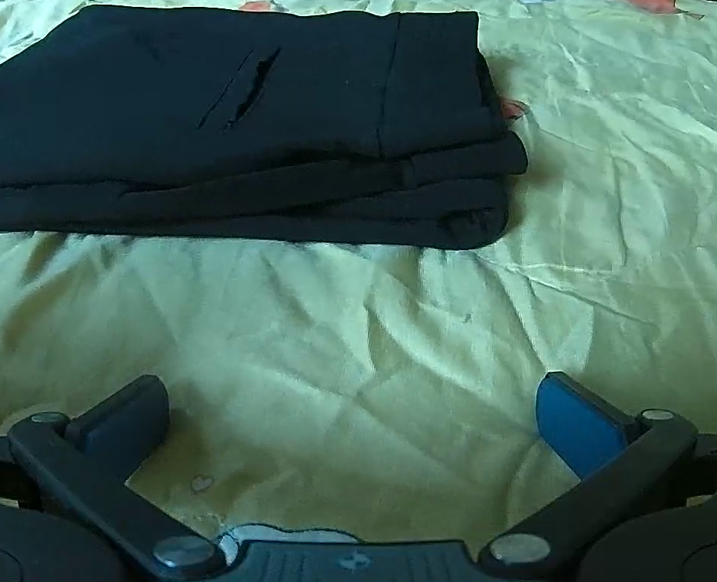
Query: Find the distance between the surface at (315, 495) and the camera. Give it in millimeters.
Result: Depth: 126 millimeters.
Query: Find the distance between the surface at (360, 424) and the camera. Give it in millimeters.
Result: Around 141 millimeters.
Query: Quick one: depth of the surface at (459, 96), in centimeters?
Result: The depth is 22.7 centimeters.
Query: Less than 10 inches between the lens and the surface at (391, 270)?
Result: yes
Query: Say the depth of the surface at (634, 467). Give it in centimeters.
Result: The camera is 7.4 centimeters from the surface at (634, 467).
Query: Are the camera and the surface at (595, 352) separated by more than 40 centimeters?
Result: no
